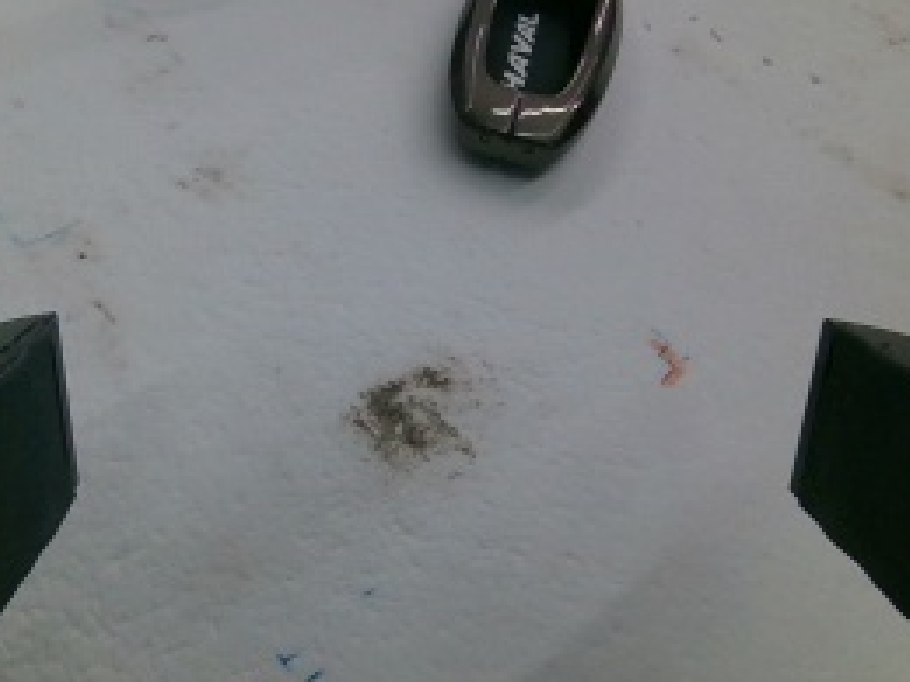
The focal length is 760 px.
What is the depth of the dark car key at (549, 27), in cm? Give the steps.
Actual size ≈ 4.2 cm
Edges: (460, 27), (617, 27)
Apparent size = 617 - 460 = 157 px
Depth = focal length · actual size / apparent size = 760 · 4.2 / 157 = 20.3 cm
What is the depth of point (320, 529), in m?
0.132
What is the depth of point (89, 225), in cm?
16.7
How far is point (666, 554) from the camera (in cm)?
13.4
